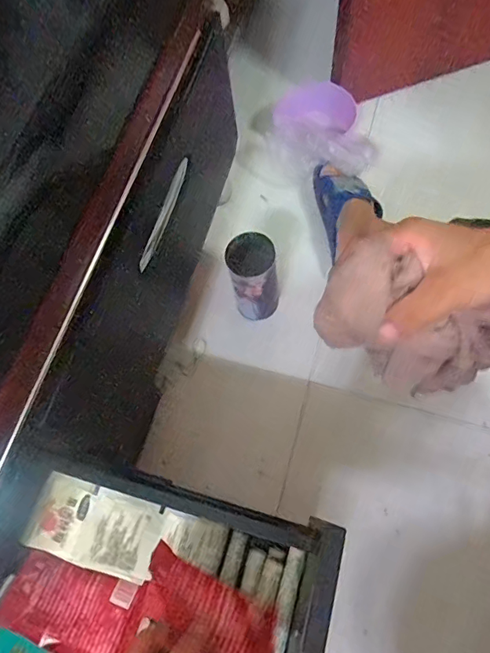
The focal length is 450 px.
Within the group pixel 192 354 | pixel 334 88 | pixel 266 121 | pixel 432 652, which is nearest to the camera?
pixel 432 652

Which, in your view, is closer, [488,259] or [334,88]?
[488,259]

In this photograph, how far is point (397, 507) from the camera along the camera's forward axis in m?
0.60

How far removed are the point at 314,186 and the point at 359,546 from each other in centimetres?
56.8

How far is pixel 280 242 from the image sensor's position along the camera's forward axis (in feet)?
2.67

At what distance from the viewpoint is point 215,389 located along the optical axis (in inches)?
26.90

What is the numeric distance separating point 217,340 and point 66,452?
33.5 cm

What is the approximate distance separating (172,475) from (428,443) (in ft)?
1.20

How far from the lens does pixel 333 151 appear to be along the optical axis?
0.75m

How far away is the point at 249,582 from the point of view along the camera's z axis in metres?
0.44

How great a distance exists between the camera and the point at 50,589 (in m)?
0.45

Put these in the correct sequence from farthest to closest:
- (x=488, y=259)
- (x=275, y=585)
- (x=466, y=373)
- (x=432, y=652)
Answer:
(x=432, y=652)
(x=275, y=585)
(x=466, y=373)
(x=488, y=259)

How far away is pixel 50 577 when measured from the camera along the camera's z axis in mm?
452

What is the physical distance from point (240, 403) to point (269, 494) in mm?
133

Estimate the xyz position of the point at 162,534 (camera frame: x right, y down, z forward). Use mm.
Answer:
(-84, 210, 454)

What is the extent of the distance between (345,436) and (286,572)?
256 millimetres

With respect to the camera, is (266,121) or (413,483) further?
(266,121)

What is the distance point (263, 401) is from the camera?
0.66m

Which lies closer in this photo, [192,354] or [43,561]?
[43,561]

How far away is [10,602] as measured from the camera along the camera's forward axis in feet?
1.46

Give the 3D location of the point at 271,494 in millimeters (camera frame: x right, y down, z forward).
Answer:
(36, 230, 616)

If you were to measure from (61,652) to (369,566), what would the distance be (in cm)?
37.1

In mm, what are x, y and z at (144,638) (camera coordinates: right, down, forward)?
(-77, 240, 344)
